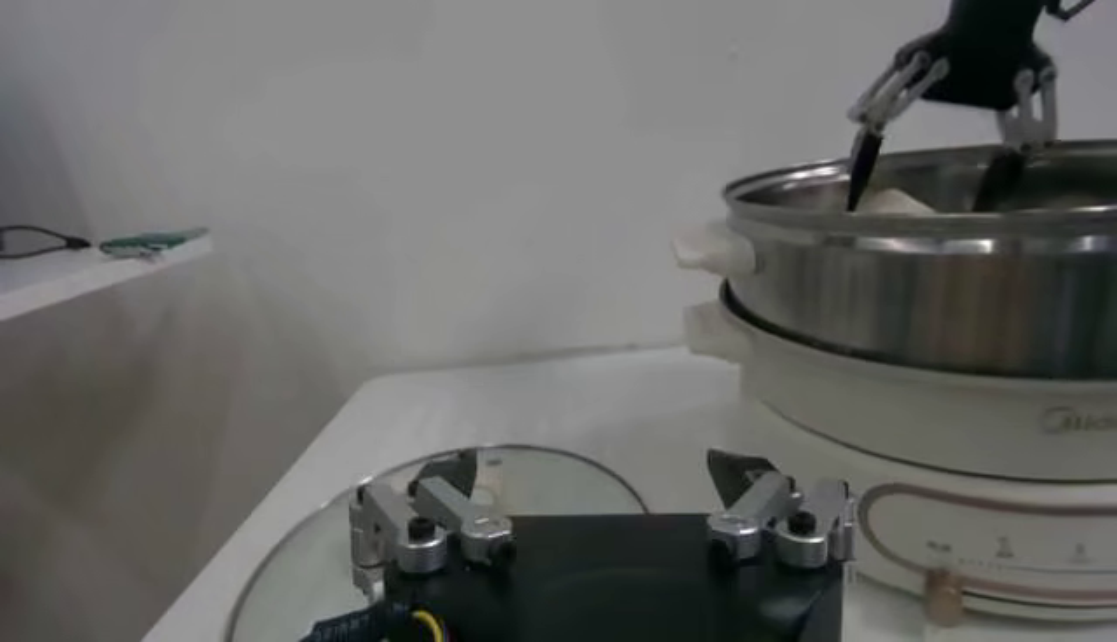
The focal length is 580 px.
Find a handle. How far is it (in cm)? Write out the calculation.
Position in the image: (711, 248)
Endpoints: (672, 249), (753, 249)
Size in pixels = 753 - 672 = 81 px
Actual size ≈ 4.7 cm
Distance = focal length · actual size / size in pixels = 580 · 4.7 / 81 = 33.7 cm
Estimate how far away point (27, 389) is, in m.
0.782
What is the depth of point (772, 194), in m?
0.438
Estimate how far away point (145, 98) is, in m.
0.654
